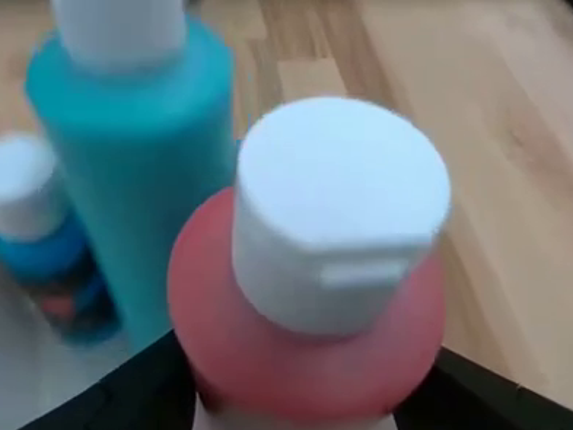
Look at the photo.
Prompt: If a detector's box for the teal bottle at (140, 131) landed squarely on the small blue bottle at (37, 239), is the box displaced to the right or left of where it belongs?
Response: left

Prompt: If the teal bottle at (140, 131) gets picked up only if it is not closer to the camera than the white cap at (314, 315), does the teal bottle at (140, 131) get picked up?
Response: yes

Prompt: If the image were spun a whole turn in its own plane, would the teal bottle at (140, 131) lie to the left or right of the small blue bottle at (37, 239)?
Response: right

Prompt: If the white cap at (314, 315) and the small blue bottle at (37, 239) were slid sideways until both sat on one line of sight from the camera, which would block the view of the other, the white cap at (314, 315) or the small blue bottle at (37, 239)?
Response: the white cap

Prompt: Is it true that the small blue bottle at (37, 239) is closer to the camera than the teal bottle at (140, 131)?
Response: no

